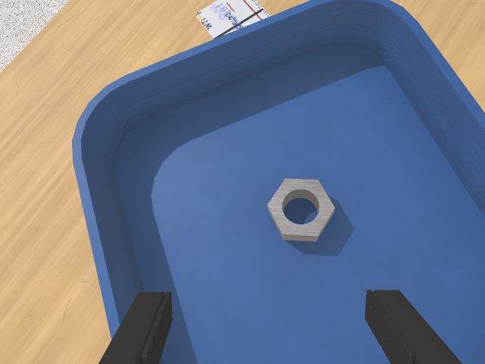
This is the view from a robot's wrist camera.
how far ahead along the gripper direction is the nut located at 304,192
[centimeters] In the gripper's forward direction, the gap from the tips to the nut located at 304,192 measures 11.6cm.
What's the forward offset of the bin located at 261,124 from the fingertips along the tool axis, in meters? Along where the gripper points, the separation between its tips and the bin located at 261,124 is 0.164m.
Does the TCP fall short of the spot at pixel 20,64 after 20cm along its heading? yes
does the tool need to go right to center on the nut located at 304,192 yes
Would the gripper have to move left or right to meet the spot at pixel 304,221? In the photo, the spot at pixel 304,221 is found to the right of the gripper.
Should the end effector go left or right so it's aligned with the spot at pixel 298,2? Relative to the gripper, the spot at pixel 298,2 is on the right.
